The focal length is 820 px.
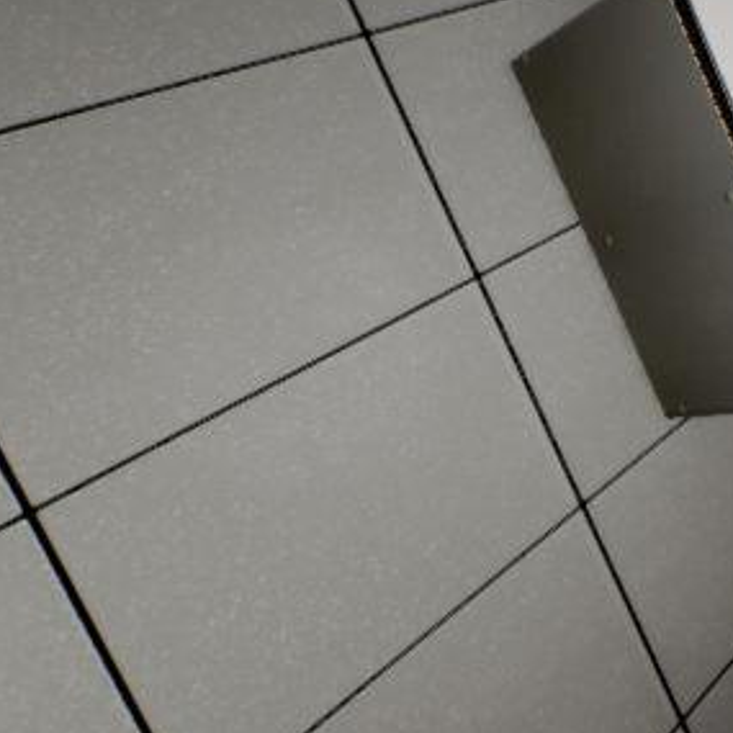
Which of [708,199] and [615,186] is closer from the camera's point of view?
[708,199]

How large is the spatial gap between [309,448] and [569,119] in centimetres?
79

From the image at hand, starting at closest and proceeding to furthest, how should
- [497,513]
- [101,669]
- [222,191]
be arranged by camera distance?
[101,669] < [222,191] < [497,513]

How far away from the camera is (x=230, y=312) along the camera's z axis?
1315 mm

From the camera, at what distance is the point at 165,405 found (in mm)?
1263

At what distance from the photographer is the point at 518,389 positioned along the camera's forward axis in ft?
5.05

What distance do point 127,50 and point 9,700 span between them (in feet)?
2.99

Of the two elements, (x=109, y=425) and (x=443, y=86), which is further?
(x=443, y=86)

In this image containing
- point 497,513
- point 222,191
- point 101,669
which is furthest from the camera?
point 497,513

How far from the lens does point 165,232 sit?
1284 mm

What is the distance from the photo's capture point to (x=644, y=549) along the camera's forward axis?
1.64 m

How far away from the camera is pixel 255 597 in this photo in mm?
1296

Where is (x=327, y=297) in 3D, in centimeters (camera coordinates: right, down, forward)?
(-6, -12, 139)

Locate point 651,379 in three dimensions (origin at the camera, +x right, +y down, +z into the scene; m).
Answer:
(0.60, 0.03, 1.66)

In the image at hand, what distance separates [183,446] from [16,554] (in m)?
0.24

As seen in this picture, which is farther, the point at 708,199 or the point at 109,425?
the point at 708,199

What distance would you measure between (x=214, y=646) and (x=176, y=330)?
0.46 meters

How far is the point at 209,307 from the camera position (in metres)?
1.30

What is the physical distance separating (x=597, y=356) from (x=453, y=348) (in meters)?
0.35

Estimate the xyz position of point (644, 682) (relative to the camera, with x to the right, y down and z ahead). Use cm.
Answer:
(55, 61, 160)

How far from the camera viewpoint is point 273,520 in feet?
4.32

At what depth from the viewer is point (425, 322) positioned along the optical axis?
146 cm

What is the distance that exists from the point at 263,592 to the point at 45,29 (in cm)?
89
